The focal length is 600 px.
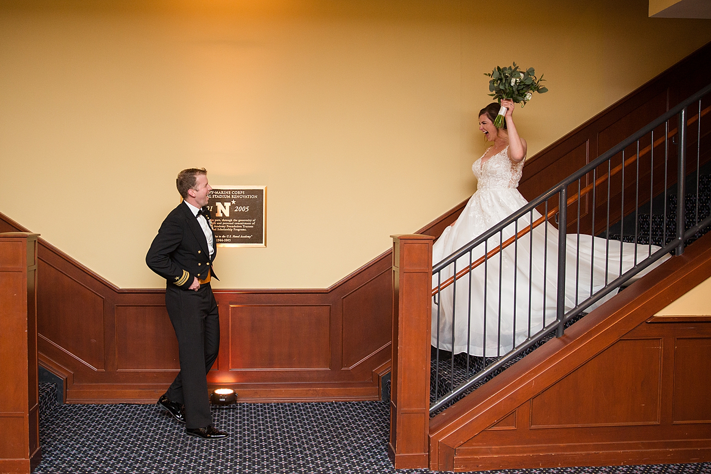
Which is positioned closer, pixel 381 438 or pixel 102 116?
pixel 381 438

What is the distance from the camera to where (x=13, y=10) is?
15.7 feet

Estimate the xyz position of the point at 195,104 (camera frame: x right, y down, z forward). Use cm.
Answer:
(-131, -109, 490)

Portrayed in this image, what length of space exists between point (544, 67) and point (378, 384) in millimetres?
3055

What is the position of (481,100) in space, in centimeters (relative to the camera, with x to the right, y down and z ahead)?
(108, -117, 511)

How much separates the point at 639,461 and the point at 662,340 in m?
0.74

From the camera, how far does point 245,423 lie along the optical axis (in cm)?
432

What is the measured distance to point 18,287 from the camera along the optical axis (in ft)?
10.9

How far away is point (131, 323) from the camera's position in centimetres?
492

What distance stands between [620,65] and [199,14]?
11.9ft

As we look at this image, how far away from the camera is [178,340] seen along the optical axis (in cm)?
404

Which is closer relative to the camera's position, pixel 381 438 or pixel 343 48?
pixel 381 438

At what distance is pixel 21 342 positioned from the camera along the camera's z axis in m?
3.34

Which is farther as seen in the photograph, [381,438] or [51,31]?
[51,31]

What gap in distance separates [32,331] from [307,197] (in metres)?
2.31

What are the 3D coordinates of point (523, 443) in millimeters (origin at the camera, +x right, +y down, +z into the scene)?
(989, 1222, 3527)

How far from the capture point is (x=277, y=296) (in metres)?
5.00

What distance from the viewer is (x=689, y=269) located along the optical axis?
3584 mm

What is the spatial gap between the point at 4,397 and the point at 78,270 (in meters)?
1.69

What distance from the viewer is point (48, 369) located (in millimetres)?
4793

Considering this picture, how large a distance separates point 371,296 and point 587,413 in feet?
6.68
